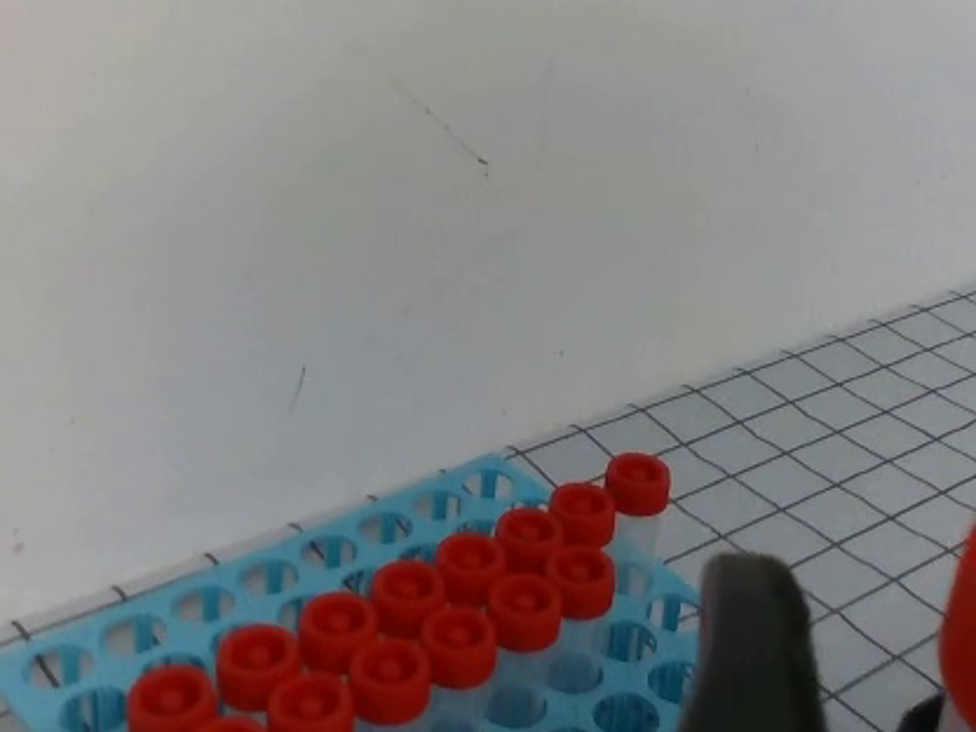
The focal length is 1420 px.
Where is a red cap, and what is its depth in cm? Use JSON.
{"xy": [170, 705], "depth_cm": 50.5}
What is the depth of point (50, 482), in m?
0.67
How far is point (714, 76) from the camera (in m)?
0.83
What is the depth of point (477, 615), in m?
0.55
